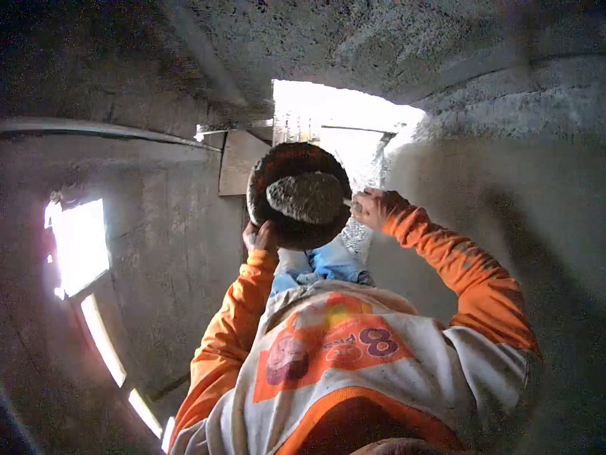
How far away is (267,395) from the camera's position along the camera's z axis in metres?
0.19

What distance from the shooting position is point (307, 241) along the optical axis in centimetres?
49.9

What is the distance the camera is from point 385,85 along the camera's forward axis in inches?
27.19

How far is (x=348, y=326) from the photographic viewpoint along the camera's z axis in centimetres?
28.4

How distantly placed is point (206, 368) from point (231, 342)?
0.07 meters

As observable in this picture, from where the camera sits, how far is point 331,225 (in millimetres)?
489

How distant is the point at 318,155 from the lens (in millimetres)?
535

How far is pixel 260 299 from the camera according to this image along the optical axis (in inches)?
16.10

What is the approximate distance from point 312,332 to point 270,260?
19.8 cm

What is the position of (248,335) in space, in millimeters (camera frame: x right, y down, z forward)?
(-100, 190, 373)

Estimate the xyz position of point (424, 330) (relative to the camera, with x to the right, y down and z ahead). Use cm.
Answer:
(14.2, 12.3, 22.9)

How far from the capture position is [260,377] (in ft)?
0.73

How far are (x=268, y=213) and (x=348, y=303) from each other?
255 mm

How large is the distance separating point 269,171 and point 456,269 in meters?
0.42

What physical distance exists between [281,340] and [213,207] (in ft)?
4.71

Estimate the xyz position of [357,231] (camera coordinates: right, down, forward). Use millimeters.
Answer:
(425, 32, 1801)

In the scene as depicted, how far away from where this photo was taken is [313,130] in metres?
1.16
